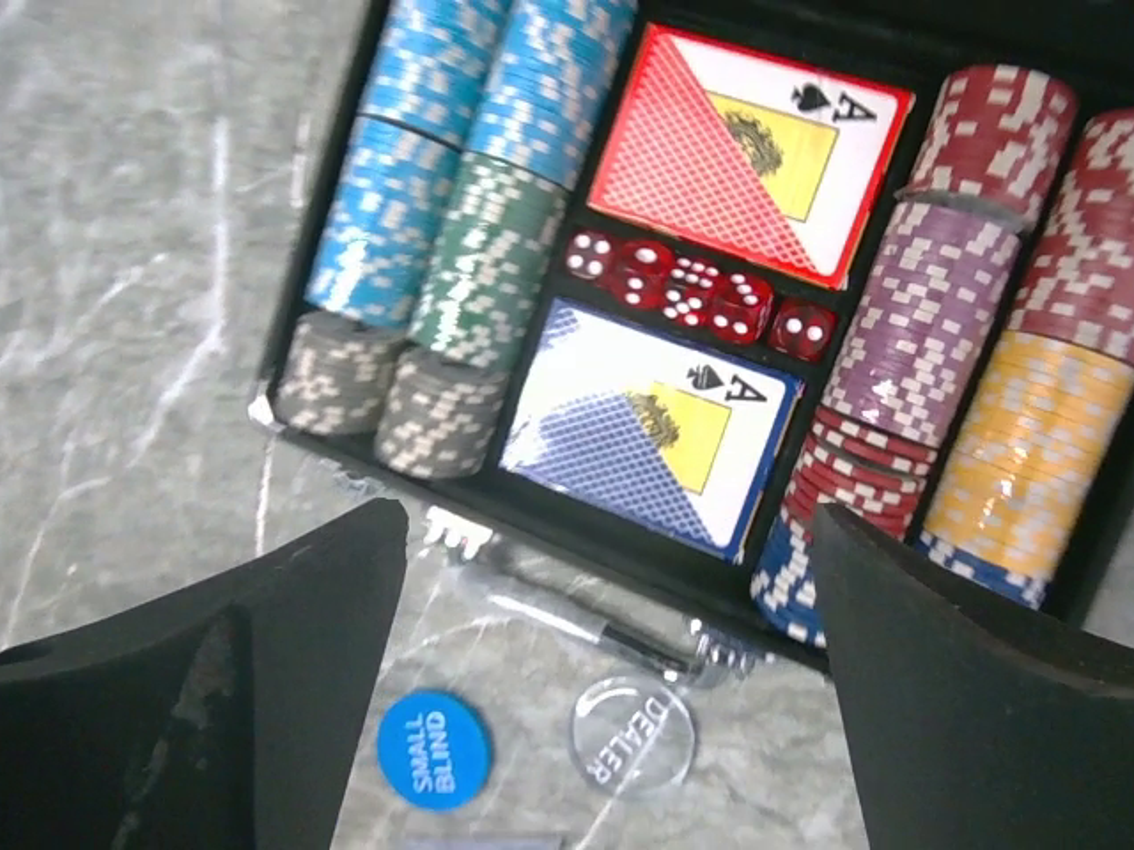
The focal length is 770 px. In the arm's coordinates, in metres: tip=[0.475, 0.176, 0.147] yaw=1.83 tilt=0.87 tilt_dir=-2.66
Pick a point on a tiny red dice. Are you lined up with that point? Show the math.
Tiny red dice: pixel (803, 319)
Where the gripper would land if lowered straight down: (704, 466)
Error right in the image ≈ 0.033 m
Error up in the image ≈ 0.049 m
Image right, in the arm's axes = (cos(yaw), sin(yaw)) = (cos(1.83), sin(1.83)) = (-0.256, 0.967)
Image up, in the arm's axes = (-sin(yaw), cos(yaw)) = (-0.967, -0.256)
Move = error right × image right + error up × image up = 0.033 × (-0.256, 0.967) + 0.049 × (-0.967, -0.256) = (-0.056, 0.019) m
Goal = tip + move = (0.475, 0.176) + (-0.056, 0.019) = (0.419, 0.195) m
Distance to move = √((-0.056)² + 0.019²) = 0.059 m
Lined up (within 0.02 m)? 0.059 ≥ 0.02, so no
